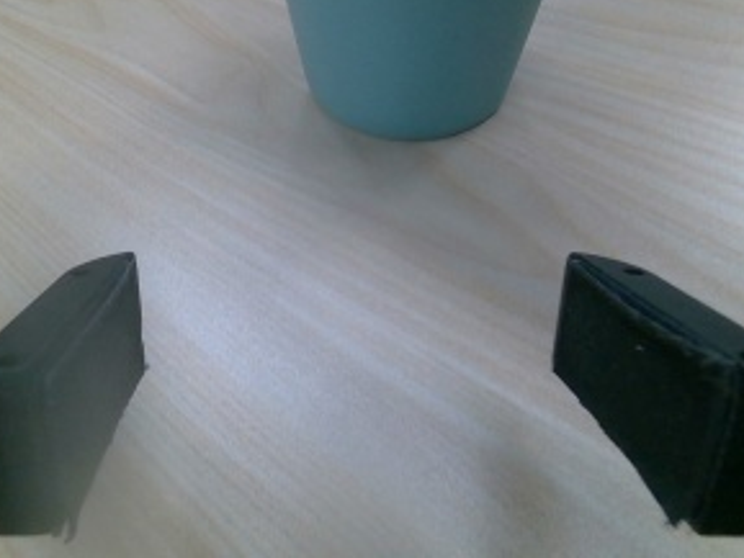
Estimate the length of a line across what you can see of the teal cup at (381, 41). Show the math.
Physical size ≈ 6.5 cm
Opposite edges: (297, 41), (523, 41)
Size in the image = 523 - 297 = 226 px
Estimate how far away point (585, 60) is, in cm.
19.4
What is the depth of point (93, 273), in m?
0.09
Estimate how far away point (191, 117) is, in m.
0.20
